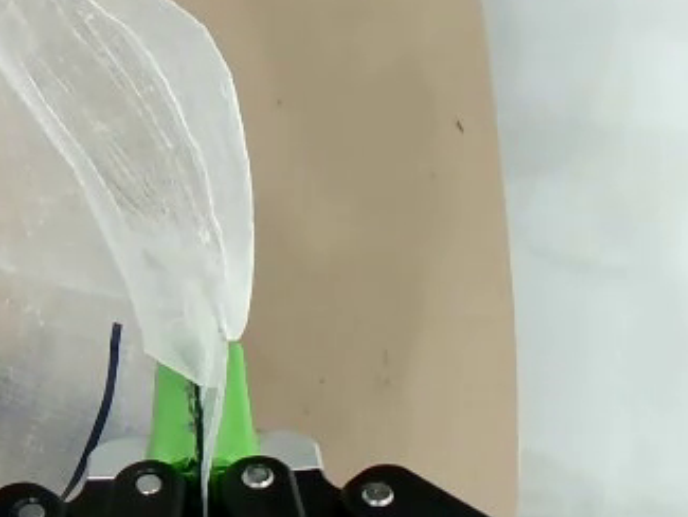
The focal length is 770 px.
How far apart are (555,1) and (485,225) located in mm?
635

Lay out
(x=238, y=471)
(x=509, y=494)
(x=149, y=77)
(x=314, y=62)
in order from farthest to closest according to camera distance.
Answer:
(x=509, y=494) → (x=314, y=62) → (x=149, y=77) → (x=238, y=471)

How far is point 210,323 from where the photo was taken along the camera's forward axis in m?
0.141

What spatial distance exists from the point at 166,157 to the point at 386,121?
47.9 centimetres

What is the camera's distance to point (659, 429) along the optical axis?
1.175 metres

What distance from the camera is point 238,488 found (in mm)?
108

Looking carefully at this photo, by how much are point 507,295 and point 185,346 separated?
0.663m

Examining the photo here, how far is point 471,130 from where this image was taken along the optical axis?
2.315ft

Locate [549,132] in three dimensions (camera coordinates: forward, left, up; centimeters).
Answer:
(123.9, -34.6, 20.2)

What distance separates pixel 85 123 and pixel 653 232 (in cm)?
114.1

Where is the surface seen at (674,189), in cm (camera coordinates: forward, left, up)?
(111.4, -51.4, 9.6)

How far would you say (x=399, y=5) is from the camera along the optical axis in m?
0.611

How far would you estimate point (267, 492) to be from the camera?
0.349 feet

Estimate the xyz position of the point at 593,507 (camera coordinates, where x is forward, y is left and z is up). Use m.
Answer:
(1.268, -0.449, -0.439)

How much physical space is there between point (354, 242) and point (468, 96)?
210mm

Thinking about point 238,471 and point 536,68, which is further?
point 536,68

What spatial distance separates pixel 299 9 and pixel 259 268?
0.185 m

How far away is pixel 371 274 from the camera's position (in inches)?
23.60

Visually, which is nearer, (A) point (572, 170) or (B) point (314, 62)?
(B) point (314, 62)

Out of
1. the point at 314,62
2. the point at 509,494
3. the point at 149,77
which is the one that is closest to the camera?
the point at 149,77

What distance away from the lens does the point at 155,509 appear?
102mm

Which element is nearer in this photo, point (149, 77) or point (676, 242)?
point (149, 77)

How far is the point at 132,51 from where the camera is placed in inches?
5.42
